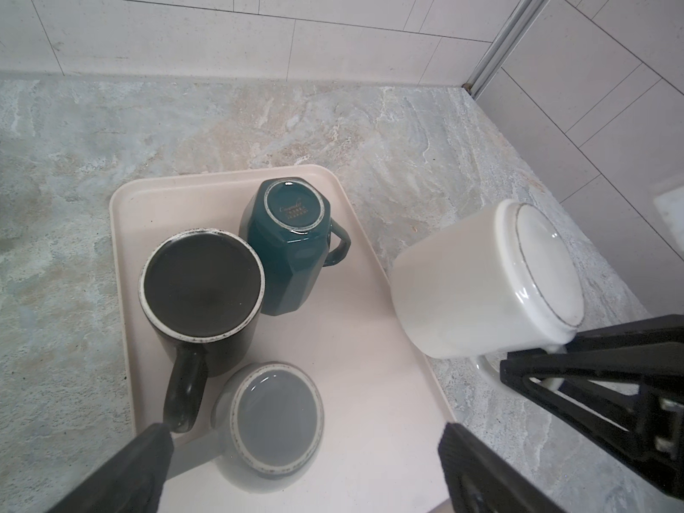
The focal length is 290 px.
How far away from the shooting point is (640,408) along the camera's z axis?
6.66 inches

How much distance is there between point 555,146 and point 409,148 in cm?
32.9

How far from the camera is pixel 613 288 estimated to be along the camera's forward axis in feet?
1.610

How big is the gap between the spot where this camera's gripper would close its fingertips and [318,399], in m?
0.071

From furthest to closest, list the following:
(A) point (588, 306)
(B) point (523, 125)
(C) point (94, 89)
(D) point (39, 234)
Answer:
(B) point (523, 125), (A) point (588, 306), (C) point (94, 89), (D) point (39, 234)

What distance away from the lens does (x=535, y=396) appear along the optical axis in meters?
0.200

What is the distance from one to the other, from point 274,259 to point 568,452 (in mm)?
361

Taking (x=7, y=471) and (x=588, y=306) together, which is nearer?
(x=7, y=471)

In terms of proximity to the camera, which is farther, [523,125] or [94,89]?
[523,125]

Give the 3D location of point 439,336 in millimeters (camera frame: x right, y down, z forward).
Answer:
(70, 56, 219)

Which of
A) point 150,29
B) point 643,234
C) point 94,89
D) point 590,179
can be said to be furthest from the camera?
point 590,179

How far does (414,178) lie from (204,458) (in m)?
0.428

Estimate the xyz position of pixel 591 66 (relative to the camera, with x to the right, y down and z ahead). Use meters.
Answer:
(0.425, -0.306, 0.568)

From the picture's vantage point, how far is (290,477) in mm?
139

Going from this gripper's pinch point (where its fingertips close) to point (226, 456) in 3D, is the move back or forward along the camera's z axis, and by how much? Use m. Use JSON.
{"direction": "forward", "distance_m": 0.047}

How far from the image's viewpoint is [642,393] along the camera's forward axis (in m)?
0.167

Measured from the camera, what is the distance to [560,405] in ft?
0.633

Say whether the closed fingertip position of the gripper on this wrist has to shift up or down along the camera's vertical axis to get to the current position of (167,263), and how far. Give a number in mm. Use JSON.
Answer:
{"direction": "up", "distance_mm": 50}

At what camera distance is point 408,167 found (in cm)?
47.5

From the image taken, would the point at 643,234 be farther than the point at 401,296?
Yes

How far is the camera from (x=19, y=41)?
0.315m

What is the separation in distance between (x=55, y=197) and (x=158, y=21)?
26.6 centimetres

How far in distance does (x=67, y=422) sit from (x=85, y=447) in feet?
0.076

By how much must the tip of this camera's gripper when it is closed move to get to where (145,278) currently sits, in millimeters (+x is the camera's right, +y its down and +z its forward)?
(-110, -41, 71)

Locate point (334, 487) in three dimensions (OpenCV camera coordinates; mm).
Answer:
(-6, 175, 226)

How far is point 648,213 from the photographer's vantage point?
0.539m

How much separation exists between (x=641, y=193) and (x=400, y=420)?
0.566 m
